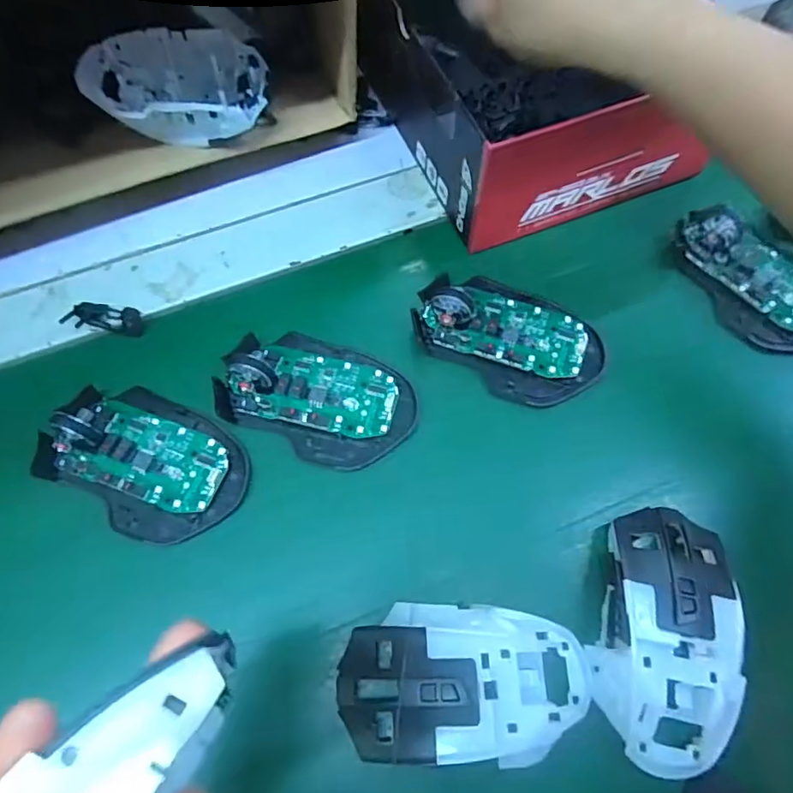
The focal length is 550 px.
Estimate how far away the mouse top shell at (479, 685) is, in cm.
24.9
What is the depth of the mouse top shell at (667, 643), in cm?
25.9
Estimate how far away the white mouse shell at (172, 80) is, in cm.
35.7
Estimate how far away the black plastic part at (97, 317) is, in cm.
34.5
